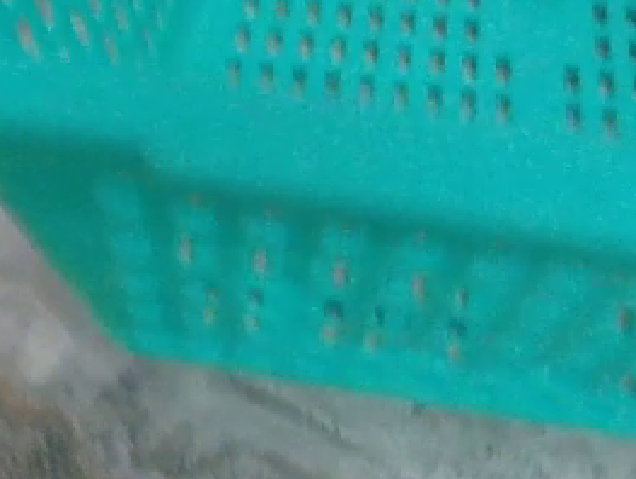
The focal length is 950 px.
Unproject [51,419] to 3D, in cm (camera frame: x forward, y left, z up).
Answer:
(19.0, 5.5, -3.7)

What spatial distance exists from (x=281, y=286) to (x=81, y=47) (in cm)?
8.0

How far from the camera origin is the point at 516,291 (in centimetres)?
13.8

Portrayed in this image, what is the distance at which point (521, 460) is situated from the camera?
7.72 inches

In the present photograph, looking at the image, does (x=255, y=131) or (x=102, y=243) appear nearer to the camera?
(x=255, y=131)

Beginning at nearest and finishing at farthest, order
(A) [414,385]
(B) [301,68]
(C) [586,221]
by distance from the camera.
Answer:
1. (C) [586,221]
2. (A) [414,385]
3. (B) [301,68]

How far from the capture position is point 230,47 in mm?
264

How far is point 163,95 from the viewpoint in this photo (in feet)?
0.327

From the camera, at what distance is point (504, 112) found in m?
0.262

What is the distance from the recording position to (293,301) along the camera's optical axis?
15.6cm

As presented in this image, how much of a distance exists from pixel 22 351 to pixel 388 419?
79 mm

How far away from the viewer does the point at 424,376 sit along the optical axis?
182 mm

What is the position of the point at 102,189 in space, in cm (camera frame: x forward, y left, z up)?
(12.5, 2.9, 0.7)

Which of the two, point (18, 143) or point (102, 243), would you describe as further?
point (102, 243)

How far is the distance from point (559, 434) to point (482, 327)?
5.9 cm

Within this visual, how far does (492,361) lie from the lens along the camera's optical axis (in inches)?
6.64

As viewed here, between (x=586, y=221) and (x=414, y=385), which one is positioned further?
(x=414, y=385)

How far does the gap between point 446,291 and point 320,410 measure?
0.214 ft

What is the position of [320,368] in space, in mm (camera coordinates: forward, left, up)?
(187, 0, -26)

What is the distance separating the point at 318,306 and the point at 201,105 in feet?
0.206

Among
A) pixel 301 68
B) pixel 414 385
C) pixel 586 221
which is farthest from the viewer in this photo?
pixel 301 68

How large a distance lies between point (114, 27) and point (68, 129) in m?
0.126

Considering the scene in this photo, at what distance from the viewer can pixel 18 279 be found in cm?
21.2
